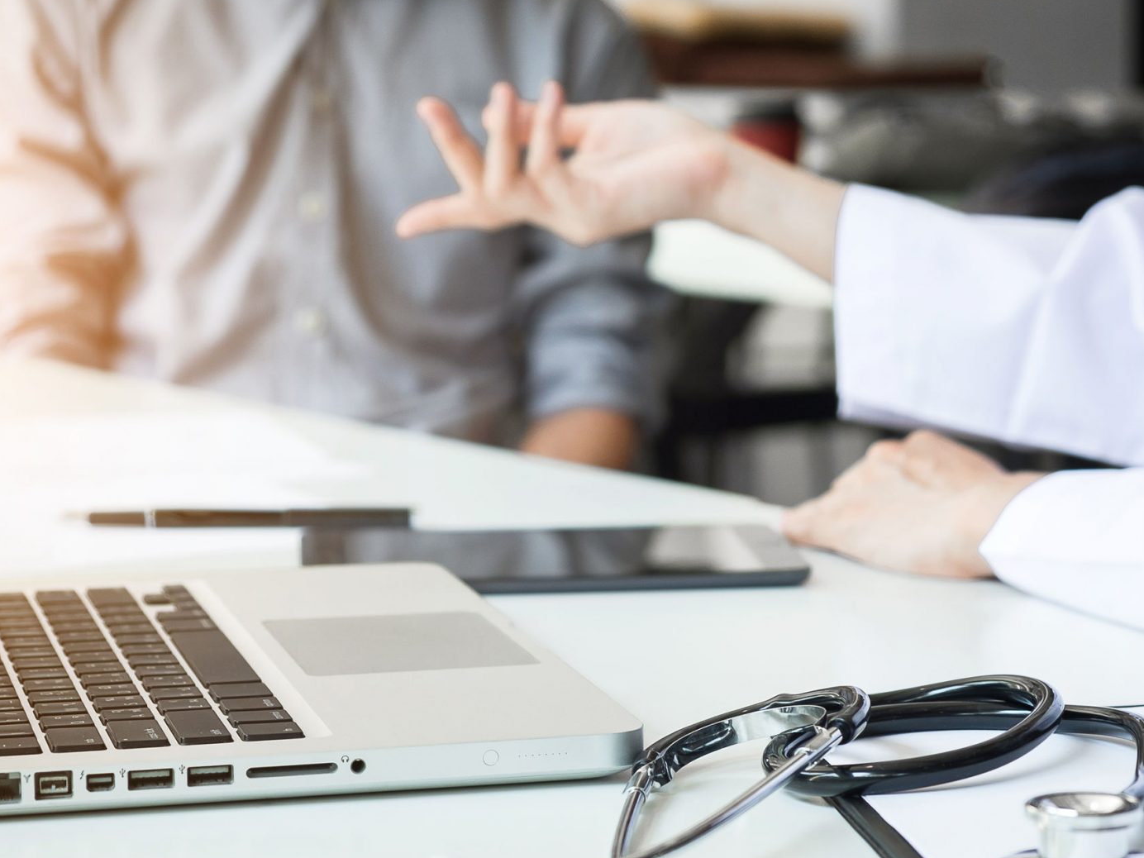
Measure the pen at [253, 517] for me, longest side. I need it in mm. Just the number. 135
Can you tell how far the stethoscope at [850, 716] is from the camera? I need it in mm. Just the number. 734
